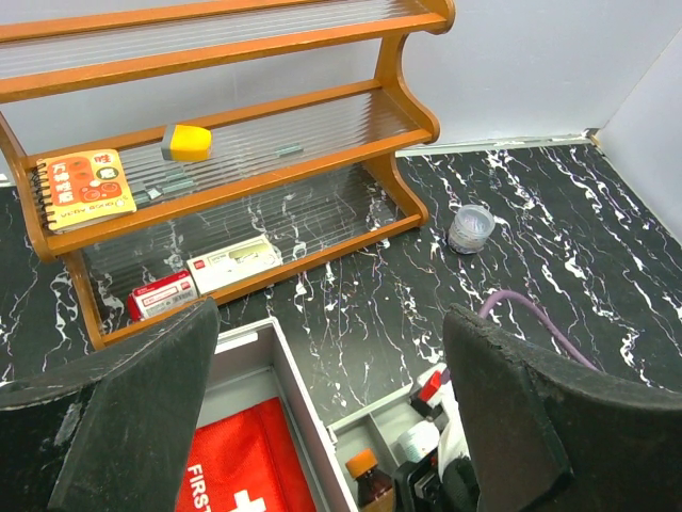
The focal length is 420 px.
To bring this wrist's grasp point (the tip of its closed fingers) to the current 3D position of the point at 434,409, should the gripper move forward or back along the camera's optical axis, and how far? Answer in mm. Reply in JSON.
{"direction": "forward", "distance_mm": 154}

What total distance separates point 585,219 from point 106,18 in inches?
30.01

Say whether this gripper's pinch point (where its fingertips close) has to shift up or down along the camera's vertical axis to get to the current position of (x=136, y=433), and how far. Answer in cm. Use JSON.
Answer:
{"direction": "down", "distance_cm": 1.9}

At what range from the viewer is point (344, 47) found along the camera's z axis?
2.041ft

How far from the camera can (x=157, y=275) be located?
0.566 meters

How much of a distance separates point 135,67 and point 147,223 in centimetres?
14.9

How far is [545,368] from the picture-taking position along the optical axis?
3.35 inches

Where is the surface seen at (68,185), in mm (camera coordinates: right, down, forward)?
(-273, -76, 427)

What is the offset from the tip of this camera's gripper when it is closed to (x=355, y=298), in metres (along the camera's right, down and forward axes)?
(0.033, 0.036, 0.434)

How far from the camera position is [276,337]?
1.373 feet

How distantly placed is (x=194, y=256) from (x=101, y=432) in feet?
1.766

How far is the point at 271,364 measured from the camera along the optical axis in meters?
0.501

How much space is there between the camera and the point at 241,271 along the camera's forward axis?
544mm

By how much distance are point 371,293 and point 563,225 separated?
382 millimetres

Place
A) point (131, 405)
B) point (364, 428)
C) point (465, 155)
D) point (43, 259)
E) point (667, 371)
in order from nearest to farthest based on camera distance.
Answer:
point (131, 405) < point (43, 259) < point (364, 428) < point (667, 371) < point (465, 155)

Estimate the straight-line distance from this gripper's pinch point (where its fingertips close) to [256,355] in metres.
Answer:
0.330

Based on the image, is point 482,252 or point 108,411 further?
point 482,252

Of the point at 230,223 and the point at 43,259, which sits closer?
the point at 43,259

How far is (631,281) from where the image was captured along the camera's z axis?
0.662m

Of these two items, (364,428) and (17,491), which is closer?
(17,491)

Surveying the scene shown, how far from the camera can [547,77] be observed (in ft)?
2.506

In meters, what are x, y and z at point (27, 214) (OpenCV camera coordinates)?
(-0.289, -0.041, 0.389)

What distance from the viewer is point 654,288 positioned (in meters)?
0.658

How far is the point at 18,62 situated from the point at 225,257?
0.288 meters

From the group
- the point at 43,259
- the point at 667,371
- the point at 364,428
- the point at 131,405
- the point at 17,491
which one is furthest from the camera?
the point at 667,371

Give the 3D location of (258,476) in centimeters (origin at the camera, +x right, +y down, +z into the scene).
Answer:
(-7.3, 21.3, 40.8)
